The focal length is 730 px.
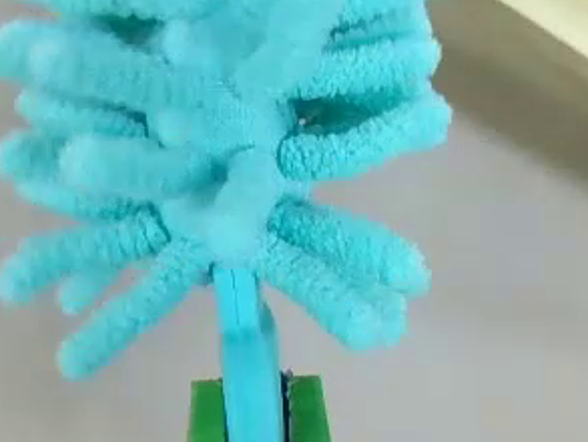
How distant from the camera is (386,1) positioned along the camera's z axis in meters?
0.122

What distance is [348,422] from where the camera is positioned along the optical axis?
359 mm

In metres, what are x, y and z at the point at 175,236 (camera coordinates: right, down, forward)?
(-0.020, 0.003, 0.123)

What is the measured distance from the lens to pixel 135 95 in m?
0.110

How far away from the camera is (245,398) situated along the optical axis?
122 mm

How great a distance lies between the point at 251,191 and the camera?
0.119m

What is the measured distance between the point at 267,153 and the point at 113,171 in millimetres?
26

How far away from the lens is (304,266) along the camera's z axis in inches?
5.00

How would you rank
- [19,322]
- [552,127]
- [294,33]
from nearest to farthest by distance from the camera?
[294,33], [19,322], [552,127]

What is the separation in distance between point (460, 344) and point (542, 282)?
0.196 ft

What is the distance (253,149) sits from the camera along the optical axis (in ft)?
0.391

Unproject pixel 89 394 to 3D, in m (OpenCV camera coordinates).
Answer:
(-0.095, 0.081, 0.324)

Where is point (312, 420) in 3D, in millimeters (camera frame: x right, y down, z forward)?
(3, 35, 125)

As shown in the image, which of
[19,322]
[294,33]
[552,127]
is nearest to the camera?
[294,33]

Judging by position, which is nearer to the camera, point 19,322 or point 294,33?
point 294,33

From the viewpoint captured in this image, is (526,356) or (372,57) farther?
(526,356)

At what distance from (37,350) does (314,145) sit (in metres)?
0.240

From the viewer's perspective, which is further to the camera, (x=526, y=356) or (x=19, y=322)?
(x=526, y=356)

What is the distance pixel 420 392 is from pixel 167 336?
13.5 centimetres

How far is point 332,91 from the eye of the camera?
12.3cm

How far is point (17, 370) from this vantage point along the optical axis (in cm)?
31.5

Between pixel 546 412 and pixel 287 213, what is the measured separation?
1.051 feet

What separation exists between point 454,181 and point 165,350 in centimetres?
16.7
